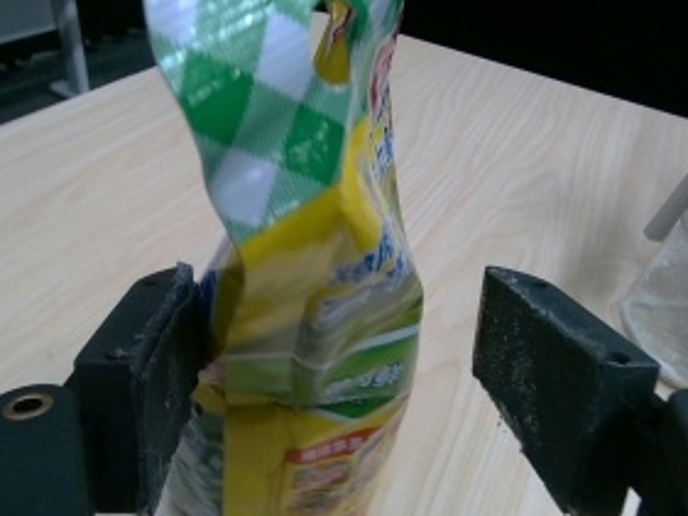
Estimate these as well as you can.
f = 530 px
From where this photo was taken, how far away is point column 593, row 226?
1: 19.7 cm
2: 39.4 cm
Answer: 2
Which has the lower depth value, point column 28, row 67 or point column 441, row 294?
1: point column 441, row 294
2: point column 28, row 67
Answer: 1
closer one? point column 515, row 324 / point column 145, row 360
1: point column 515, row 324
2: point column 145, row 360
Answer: 2
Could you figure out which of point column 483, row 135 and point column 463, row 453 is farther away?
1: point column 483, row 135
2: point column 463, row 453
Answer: 1
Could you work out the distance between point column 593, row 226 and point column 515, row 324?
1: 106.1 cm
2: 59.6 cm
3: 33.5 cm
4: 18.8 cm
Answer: 3
